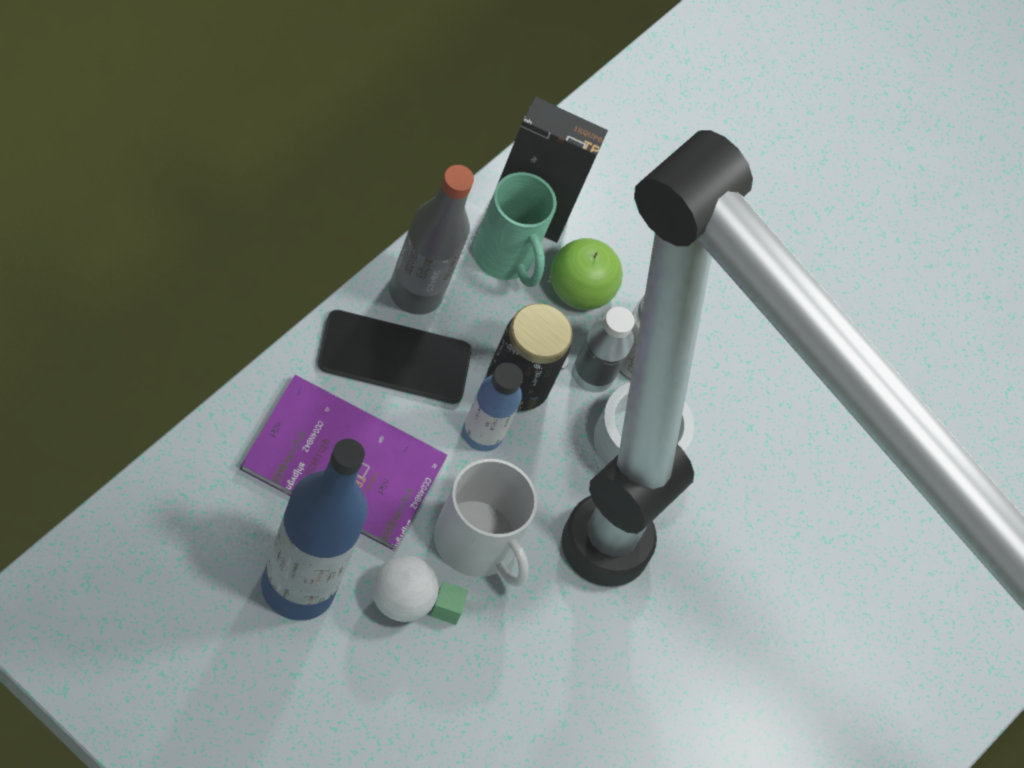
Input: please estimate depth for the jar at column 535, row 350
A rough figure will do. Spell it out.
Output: Three hundred thirty-one centimetres
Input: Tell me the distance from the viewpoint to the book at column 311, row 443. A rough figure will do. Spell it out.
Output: Three hundred thirty-two centimetres
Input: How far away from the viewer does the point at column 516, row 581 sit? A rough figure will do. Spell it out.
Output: Three hundred twenty-six centimetres
